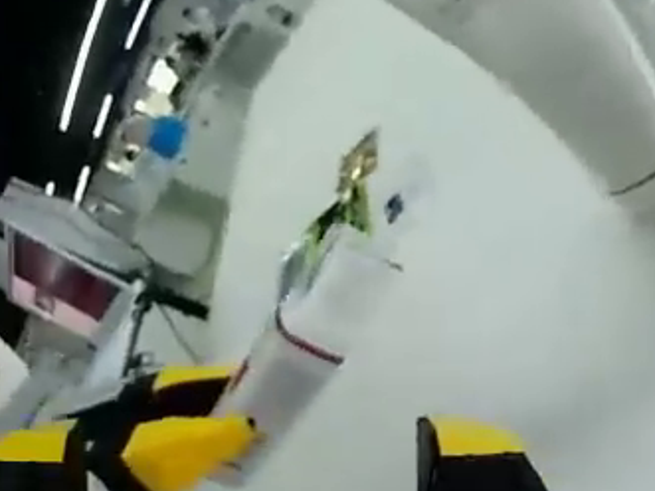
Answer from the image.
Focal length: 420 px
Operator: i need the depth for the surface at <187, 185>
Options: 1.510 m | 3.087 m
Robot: 3.087 m
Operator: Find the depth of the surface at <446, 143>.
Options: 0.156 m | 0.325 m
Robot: 0.325 m
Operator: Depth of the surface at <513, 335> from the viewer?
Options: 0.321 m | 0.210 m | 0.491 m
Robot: 0.210 m
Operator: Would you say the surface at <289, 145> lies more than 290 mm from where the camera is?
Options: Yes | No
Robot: Yes
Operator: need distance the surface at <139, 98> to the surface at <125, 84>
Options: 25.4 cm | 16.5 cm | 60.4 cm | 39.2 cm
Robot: 25.4 cm
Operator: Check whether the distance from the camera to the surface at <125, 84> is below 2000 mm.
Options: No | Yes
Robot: No
